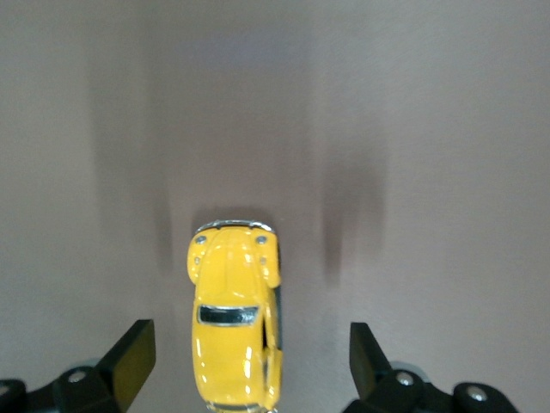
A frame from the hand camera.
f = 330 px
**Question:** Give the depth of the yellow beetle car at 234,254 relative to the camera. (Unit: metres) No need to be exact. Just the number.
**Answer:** 0.15

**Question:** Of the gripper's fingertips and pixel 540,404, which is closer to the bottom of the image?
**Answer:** pixel 540,404

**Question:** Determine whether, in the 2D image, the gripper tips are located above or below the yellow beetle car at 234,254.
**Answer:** below

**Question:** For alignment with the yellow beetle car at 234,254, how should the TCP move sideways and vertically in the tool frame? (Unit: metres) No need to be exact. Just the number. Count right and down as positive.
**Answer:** [-0.01, -0.04]

